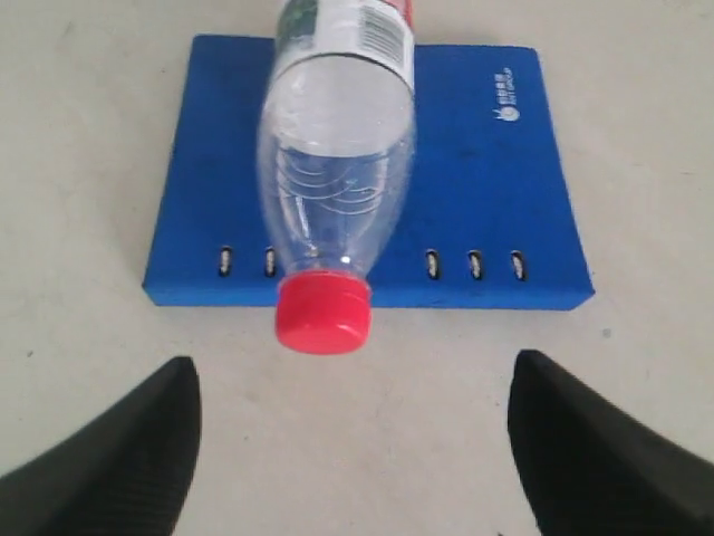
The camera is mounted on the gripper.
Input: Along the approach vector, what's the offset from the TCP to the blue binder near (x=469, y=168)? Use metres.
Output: 0.158 m.
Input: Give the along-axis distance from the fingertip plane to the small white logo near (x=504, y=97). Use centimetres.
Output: 19.3 cm.
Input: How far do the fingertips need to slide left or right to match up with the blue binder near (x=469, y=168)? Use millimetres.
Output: Right: 55 mm.
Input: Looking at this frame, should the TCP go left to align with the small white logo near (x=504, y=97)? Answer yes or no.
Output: No.
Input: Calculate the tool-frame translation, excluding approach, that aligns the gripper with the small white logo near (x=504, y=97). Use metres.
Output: Right: 0.078 m, up: 0.045 m.
